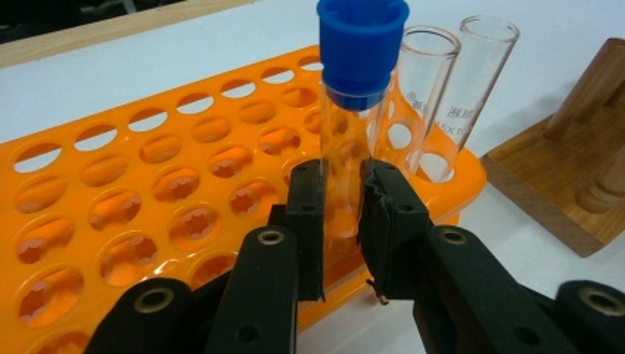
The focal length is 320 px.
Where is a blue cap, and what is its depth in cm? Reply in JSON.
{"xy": [363, 43], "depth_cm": 4.8}
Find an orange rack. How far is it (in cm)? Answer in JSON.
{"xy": [142, 186], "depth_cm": 12.2}
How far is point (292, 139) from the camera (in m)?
0.14
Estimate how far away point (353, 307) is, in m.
0.14
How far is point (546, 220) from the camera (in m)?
0.16
